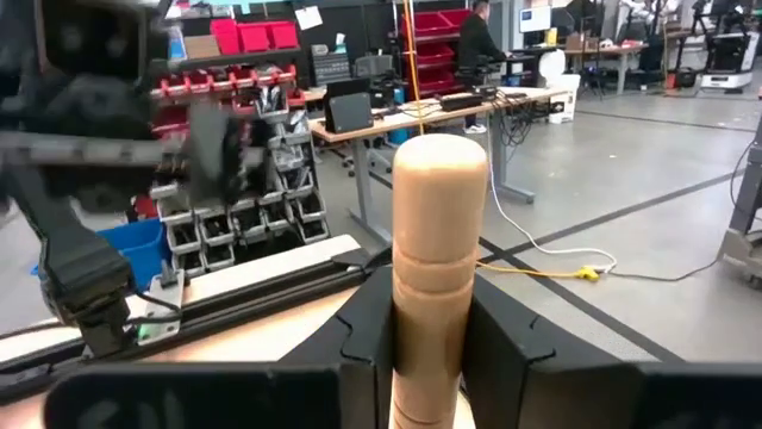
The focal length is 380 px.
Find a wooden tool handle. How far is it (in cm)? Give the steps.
Pixel: (439, 252)
Opposite edges: (391, 281), (472, 281)
Apparent size = 472 - 391 = 81 px
Physical size ≈ 1.7 cm
Depth = focal length * physical size / apparent size = 380 * 1.7 / 81 = 8.0 cm
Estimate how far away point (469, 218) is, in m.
0.072
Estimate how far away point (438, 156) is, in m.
0.068
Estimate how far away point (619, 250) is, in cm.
215.8
